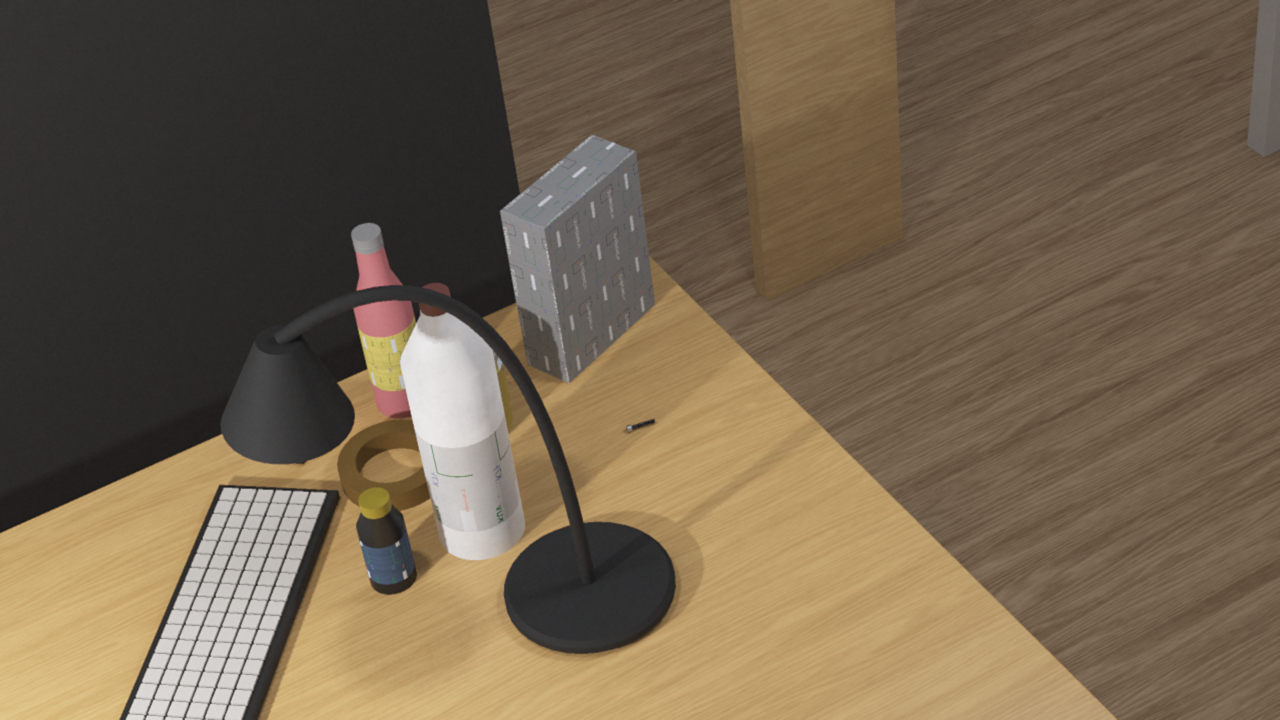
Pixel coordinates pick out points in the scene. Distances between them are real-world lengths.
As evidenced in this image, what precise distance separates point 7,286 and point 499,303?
0.681m

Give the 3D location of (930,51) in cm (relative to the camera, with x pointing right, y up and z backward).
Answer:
(55.3, 58.7, -446.0)

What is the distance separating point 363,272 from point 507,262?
0.695 meters

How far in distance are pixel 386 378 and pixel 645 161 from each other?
1874 millimetres

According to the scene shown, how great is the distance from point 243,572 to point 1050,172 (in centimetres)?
219.0

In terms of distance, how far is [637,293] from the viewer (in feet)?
8.440

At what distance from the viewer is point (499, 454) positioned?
7.454 feet

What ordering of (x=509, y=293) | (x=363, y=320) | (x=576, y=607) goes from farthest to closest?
1. (x=509, y=293)
2. (x=363, y=320)
3. (x=576, y=607)

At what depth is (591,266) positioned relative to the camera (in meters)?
2.481

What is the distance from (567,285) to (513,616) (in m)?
0.384

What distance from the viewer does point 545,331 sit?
249.6cm

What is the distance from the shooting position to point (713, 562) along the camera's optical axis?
2.306 m

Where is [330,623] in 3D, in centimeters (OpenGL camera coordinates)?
(-30.3, -25.8, -229.7)

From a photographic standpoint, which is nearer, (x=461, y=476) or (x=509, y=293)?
(x=461, y=476)

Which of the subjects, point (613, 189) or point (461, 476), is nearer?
point (461, 476)

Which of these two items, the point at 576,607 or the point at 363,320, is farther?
the point at 363,320

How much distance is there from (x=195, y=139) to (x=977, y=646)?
1.125m

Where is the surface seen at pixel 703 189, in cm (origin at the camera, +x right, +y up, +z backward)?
(11.4, 30.6, -420.8)

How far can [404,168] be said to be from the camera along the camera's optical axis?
2.915 metres

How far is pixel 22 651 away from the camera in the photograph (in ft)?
7.580

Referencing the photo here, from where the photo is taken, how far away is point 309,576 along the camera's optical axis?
234.1cm

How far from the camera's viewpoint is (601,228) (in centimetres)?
247.1

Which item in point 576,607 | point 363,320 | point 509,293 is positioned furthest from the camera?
point 509,293
